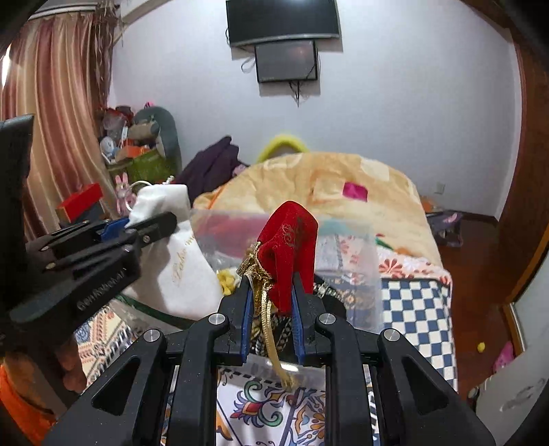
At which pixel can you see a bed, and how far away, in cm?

(417, 305), 19 cm

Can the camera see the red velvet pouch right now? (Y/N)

Y

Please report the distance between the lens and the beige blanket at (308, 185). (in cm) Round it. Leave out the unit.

69

